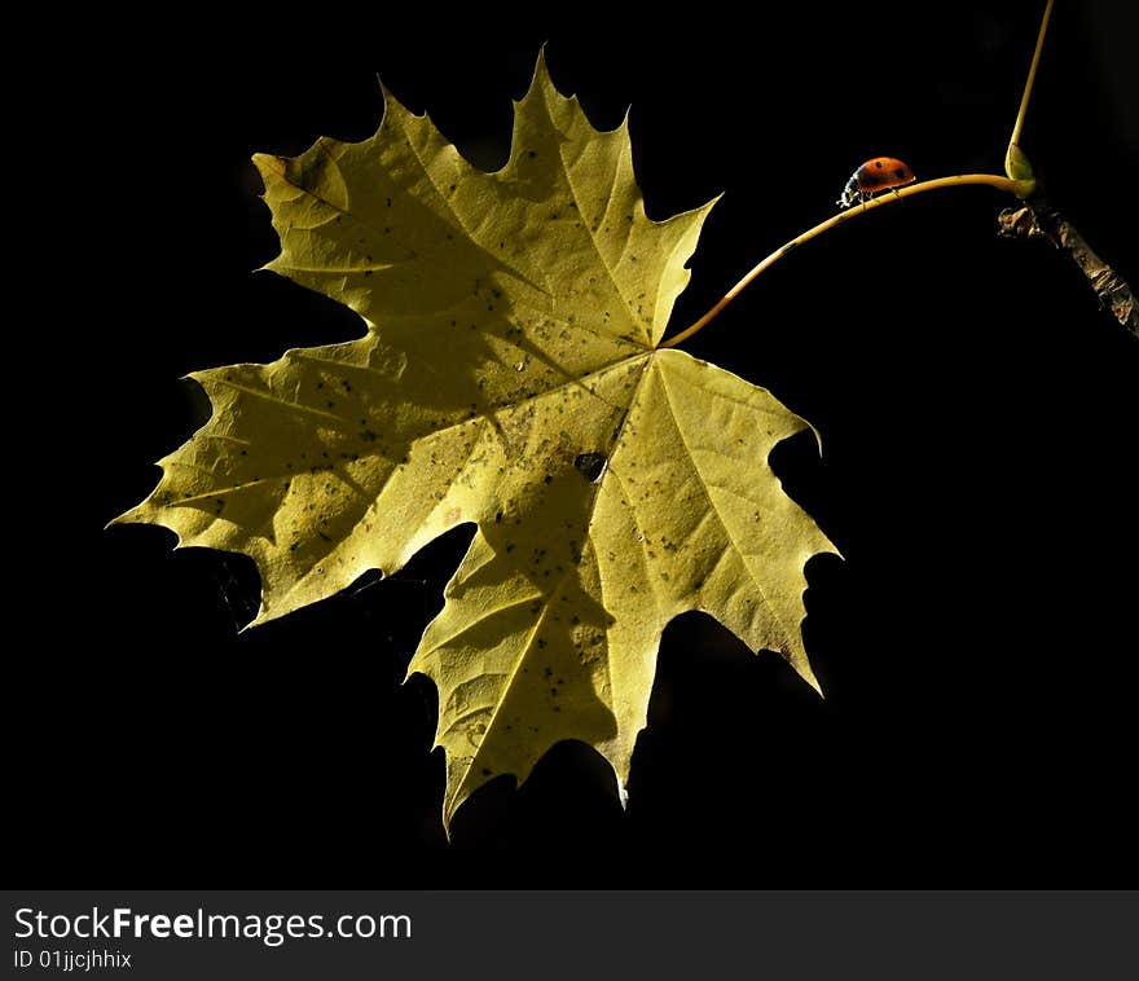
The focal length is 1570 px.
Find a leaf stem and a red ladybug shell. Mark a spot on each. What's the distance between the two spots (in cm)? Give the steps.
Leaf stem: at (839, 220), depth ≈ 14.4 cm
Red ladybug shell: at (875, 179), depth ≈ 15.2 cm
Offset across the image ≈ 0.7 cm
Depth offset = 15.2 - 14.4 = 0.8 cm
Distance = √(offset across the image² + depth offset²) = √(0.7² + 0.8²) = 1.1 cm
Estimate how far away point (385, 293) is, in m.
0.144
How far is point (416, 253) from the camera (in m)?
0.144
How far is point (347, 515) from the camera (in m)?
0.145
